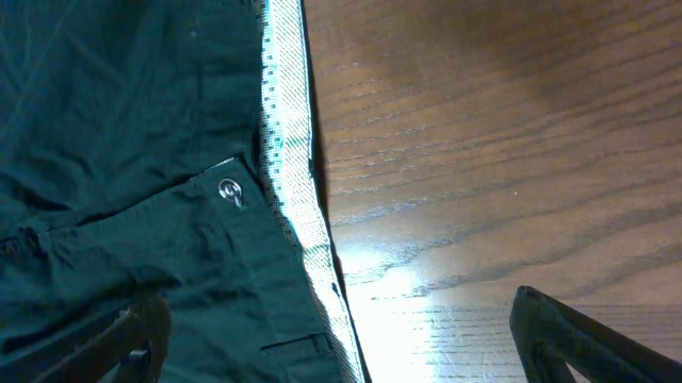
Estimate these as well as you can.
What left-right shift would put the TCP in line with the dark garment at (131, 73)?
Roughly 14.4 cm left for the dark garment.
Up or down from the gripper's aim in the wrist cam: how far to the dark garment?
I'd say 4.6 cm up.
How far forward must the end effector still travel before its fingertips come level with the dark garment?
Around 17.7 cm to go.
